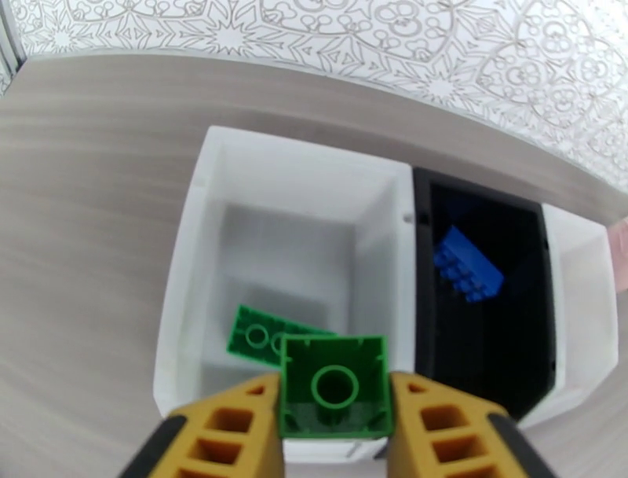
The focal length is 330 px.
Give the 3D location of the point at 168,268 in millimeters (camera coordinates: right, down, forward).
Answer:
(-113, 28, 207)

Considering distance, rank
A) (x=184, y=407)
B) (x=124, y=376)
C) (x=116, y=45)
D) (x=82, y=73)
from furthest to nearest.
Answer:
(x=116, y=45) > (x=82, y=73) > (x=124, y=376) > (x=184, y=407)

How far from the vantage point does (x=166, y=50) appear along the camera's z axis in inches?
11.33

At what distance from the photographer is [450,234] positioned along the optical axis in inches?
9.24

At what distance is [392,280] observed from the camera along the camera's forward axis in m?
0.171

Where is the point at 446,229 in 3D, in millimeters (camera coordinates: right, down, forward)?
(89, 1, 241)

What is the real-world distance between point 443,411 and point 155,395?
0.121 metres

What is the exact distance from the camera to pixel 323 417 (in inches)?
3.19

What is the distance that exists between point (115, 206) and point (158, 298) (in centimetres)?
8.0

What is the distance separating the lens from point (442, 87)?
1.122 feet

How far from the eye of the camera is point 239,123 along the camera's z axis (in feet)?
0.858

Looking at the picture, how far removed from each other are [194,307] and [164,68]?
0.242m

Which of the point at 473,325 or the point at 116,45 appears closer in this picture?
the point at 473,325

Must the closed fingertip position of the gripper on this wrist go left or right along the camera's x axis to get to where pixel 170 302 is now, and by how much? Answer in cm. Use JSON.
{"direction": "left", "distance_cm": 7.4}

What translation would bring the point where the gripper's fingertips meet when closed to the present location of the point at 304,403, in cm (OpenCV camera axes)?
(-1.0, 0.3, -0.3)

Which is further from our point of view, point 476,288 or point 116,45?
point 116,45

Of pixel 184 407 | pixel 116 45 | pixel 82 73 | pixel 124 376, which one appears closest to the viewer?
pixel 184 407

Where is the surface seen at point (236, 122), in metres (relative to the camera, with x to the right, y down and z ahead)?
(-0.079, -0.090, 0.261)

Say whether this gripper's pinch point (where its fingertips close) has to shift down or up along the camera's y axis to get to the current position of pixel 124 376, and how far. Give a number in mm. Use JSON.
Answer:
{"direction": "down", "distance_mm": 53}

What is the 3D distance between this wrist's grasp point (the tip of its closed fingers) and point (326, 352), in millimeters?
13

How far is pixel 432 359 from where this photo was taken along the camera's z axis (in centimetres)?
15.2

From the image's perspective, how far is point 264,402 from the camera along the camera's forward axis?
0.226 feet

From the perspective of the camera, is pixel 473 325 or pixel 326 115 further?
pixel 326 115

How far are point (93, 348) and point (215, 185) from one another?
151 mm

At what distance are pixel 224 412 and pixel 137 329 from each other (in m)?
0.161

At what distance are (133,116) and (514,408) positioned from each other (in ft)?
1.294

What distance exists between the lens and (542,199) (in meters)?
0.334
